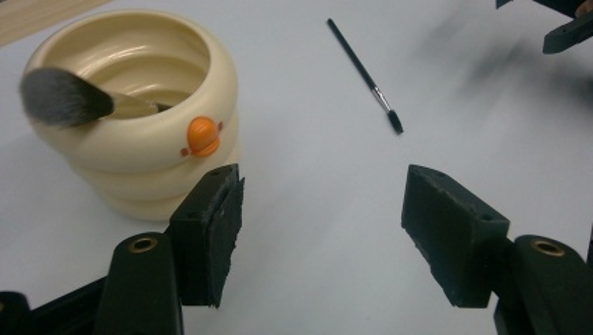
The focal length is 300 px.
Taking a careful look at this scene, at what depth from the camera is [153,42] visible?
0.186 meters

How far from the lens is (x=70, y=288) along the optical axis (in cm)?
17.9

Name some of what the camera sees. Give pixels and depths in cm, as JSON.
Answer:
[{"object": "small orange knob", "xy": [203, 134], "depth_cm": 14.3}, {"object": "cup", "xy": [139, 144], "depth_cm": 13.2}, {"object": "fluffy grey brush", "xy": [66, 98], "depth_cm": 10.5}]

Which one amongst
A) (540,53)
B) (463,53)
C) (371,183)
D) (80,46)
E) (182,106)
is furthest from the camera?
(540,53)

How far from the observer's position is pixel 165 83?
214mm

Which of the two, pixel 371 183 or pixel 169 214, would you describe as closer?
pixel 169 214

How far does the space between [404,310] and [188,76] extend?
0.708 feet

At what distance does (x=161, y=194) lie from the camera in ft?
0.548

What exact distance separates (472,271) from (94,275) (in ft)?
0.671

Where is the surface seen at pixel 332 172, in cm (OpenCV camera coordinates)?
(3.0, 0.5, 24.9)

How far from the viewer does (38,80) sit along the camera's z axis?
0.103 meters

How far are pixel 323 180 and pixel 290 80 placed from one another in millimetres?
114

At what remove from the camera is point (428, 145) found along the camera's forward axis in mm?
280

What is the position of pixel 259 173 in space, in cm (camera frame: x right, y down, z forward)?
(-2.8, 0.5, 23.8)

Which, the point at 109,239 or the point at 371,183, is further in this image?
the point at 371,183

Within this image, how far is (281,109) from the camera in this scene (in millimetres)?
276

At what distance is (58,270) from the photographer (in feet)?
0.600

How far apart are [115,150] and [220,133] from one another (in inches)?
1.89
